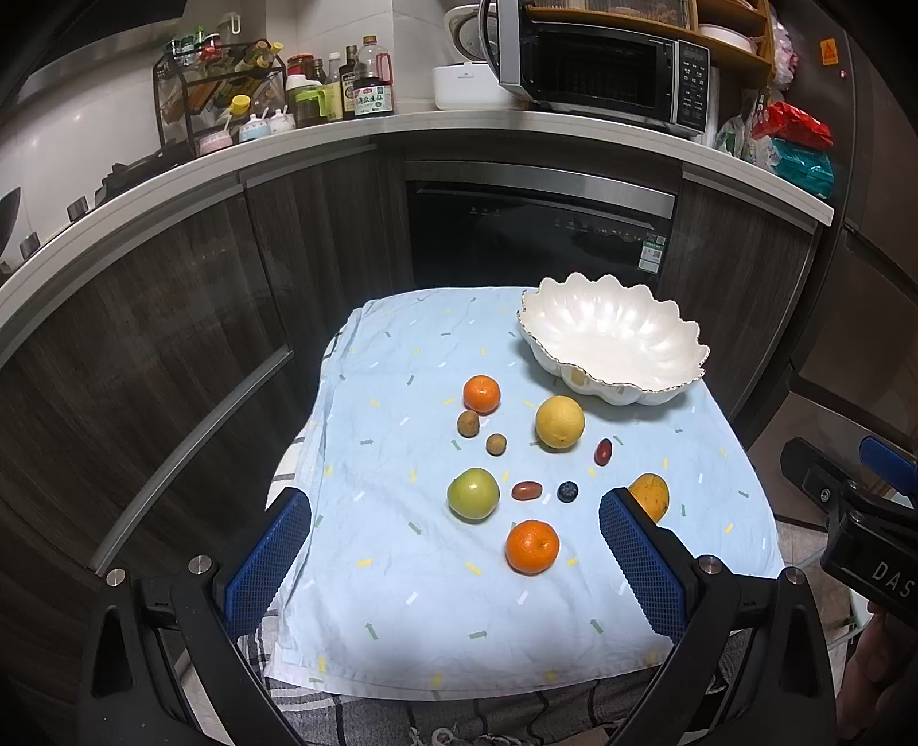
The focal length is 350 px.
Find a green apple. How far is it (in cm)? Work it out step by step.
Location: (473, 494)
Opposite edges: (454, 515), (493, 476)
Size in the image = √((493 - 454)² + (515 - 476)²) = 55 px
Actual size ≈ 4.9 cm
Distance = focal length · actual size / size in the image = 350 · 4.9 / 55 = 31.2 cm
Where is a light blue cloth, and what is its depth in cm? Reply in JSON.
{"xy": [401, 574], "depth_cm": 28.1}
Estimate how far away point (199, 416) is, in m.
0.474
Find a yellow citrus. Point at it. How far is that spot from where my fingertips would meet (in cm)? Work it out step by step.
Where the fingertips would meet: pixel (453, 482), depth ≈ 13.1 cm
Yellow citrus: pixel (559, 422), depth ≈ 35.3 cm
Forward = object depth - fingertip depth = 35.3 - 13.1 = 22.2 cm
Right of the fingertips ≈ 10.9 cm
Down from the fingertips ≈ -0.2 cm
Distance = √(forward² + right² + down²) = √(22.2² + 10.9² + (-0.2)²) = 24.7 cm
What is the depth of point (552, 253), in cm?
69.2
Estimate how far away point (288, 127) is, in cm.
64.1
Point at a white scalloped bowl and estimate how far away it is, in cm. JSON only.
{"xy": [614, 345], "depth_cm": 50.4}
